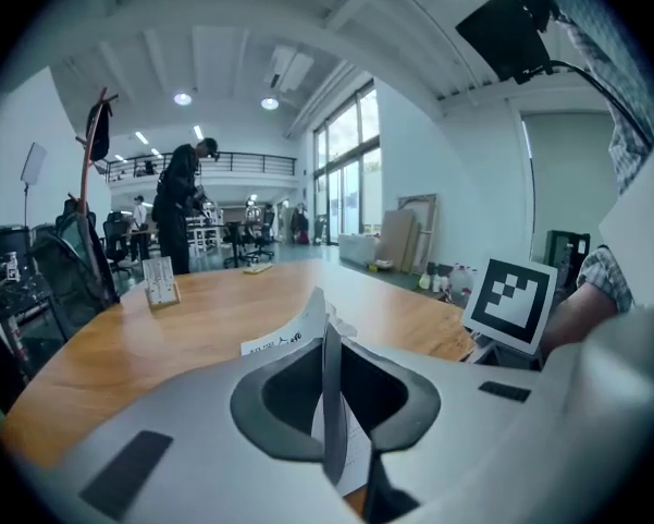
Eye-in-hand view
When the spot at pixel x=461, y=180 and the spot at pixel x=280, y=204 are compared by distance to the camera, the closer is the spot at pixel x=461, y=180.
Of the spot at pixel x=434, y=247 and the spot at pixel x=468, y=346, the shallower in depth is the spot at pixel x=468, y=346.
Along the camera's viewing axis, the spot at pixel x=247, y=234 is 275 centimetres out.
The spot at pixel x=247, y=234 and the spot at pixel x=468, y=346 sit about 309 centimetres from each other.
distance from the spot at pixel x=407, y=224 to the spot at pixel x=416, y=276 is roughly 81 centimetres
The estimated distance from the spot at pixel x=461, y=180 to the spot at pixel x=434, y=247 is 105 centimetres.
